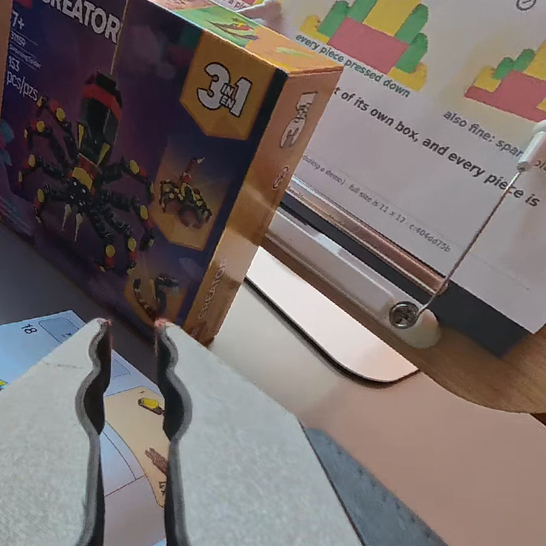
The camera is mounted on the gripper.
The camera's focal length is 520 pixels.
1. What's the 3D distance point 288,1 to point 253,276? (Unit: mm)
Around 149 millimetres.
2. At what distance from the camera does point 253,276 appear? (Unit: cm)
Around 36.3 centimetres.
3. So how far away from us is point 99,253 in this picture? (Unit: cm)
Around 26.4 centimetres.
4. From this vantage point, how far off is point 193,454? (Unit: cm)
Around 8.4 centimetres.
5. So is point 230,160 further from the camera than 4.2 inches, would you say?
Yes.
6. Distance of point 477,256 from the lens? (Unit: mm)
Around 260 millimetres.
